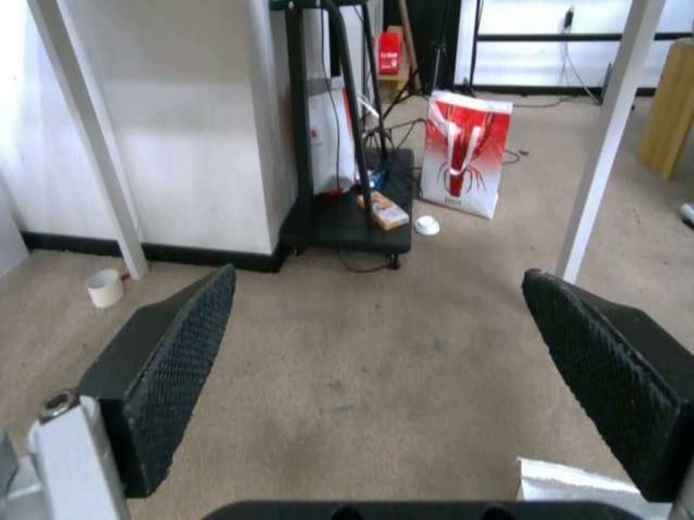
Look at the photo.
The red-and-white bag located at 463,154 measures 28 cm across.
In camera coordinates, the red-and-white bag located at 463,154 has a depth of 126 cm.
